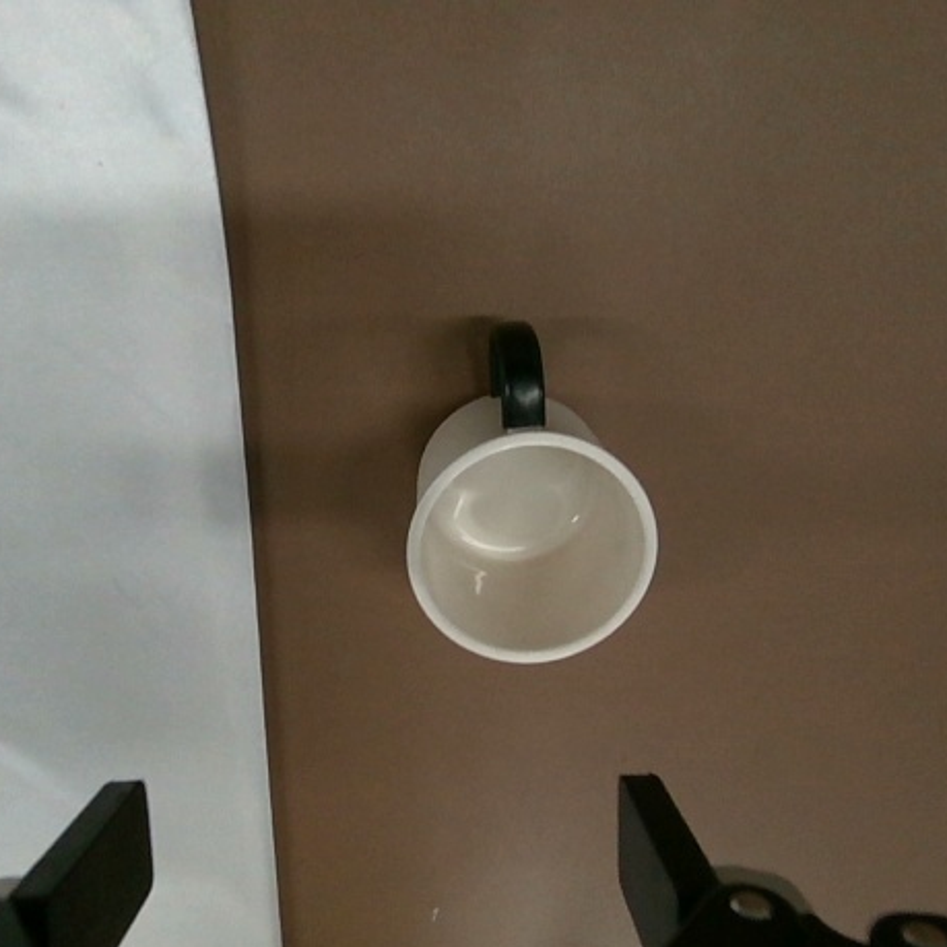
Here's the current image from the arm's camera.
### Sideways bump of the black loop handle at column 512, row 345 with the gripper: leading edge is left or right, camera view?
right

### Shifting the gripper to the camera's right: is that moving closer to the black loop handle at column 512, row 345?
yes

